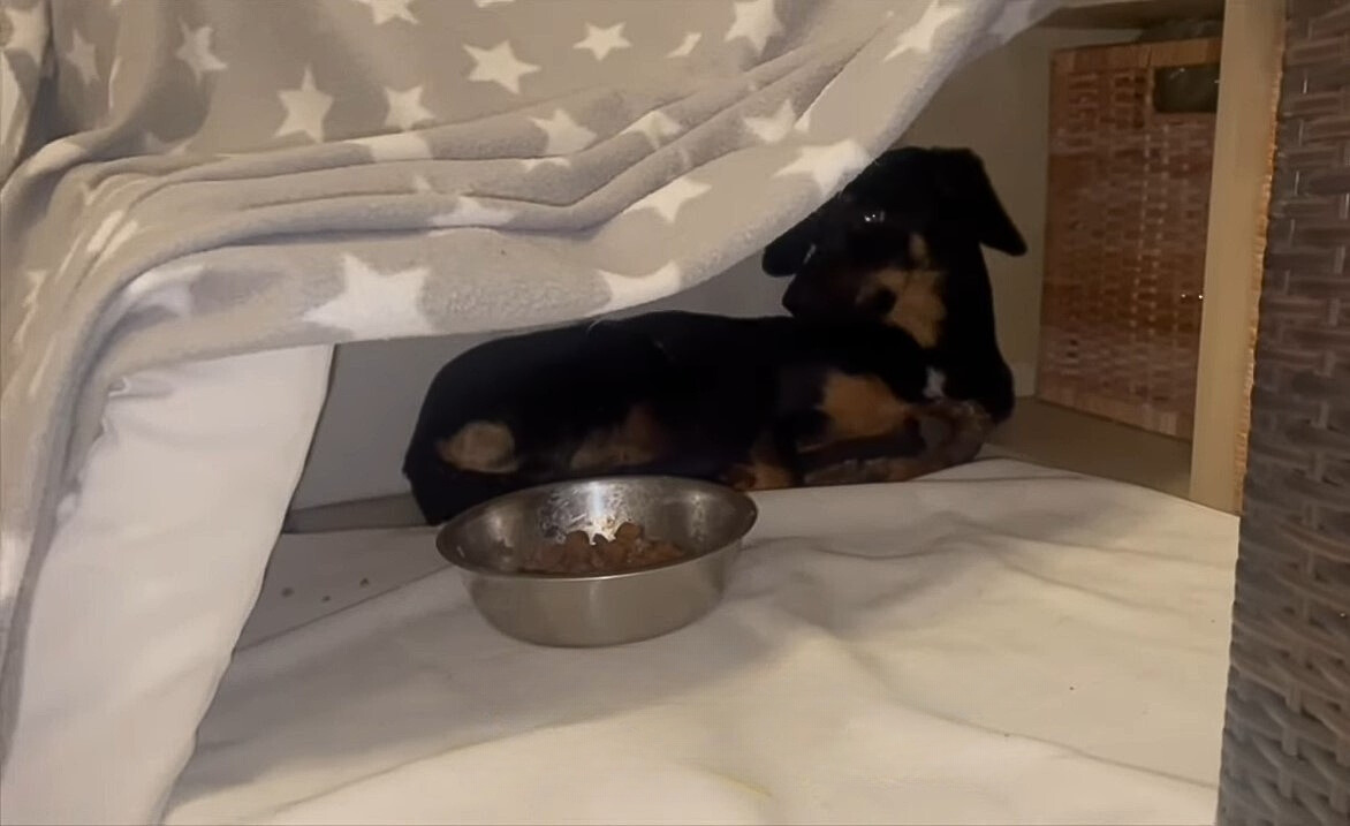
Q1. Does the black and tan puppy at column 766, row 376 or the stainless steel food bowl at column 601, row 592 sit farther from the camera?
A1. the black and tan puppy

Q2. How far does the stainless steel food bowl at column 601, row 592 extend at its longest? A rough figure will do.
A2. approx. 19 cm

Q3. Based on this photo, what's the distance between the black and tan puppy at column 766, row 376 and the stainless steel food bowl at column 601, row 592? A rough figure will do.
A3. approx. 32 cm

